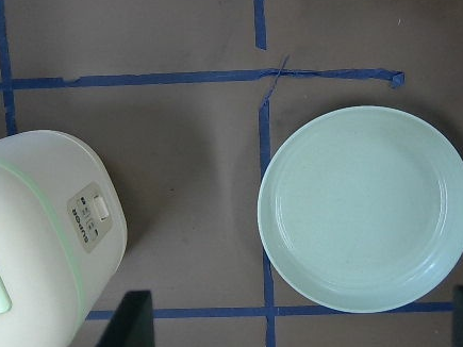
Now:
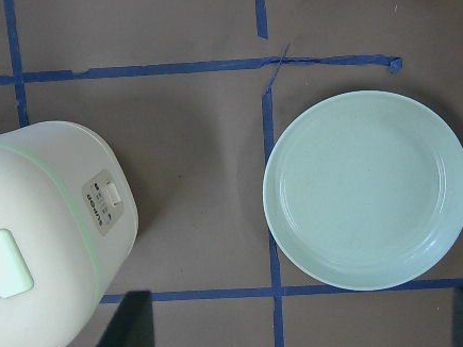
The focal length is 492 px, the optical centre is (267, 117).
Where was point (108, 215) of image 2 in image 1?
[94, 231]
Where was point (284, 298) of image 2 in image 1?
[277, 318]
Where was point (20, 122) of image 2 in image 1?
[8, 131]
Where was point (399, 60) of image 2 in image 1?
[401, 75]
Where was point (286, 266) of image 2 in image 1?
[280, 285]
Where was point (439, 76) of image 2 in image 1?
[442, 92]
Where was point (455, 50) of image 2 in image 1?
[459, 66]
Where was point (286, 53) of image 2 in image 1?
[285, 65]
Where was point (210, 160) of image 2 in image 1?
[203, 173]
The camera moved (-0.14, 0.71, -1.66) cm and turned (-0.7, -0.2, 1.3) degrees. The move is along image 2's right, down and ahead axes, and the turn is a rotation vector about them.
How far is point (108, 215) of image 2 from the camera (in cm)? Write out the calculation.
Same point in image 1: (94, 231)
Lens distortion: small
With the camera's turn undone = (94, 231) rotated by (0.7, 0.2, -1.3) degrees = (99, 228)
Parallax in y = 228 - 215 = 13 px
Pixels from centre = 228 - 117 = 111 px
Depth = (focal length * move down - pixels from centre * move ahead) / parallax = (492 * 0.71 - 111 * (-1.66)) / 13 = (349.32 - (-184.26)) / 13 = 533.58 / 13 = 41.0 cm
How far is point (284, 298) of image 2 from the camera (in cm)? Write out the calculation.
Same point in image 1: (277, 318)
Lens distortion: small
With the camera's turn undone = (277, 318) rotated by (0.7, 0.2, -1.3) degrees = (283, 311)
Parallax in y = 311 - 298 = 13 px
Pixels from centre = 311 - 117 = 194 px
Depth = (focal length * move down - pixels from centre * move ahead) / parallax = (492 * 0.71 - 194 * (-1.66)) / 13 = (349.32 - (-322.04)) / 13 = 671.36 / 13 = 51.6 cm
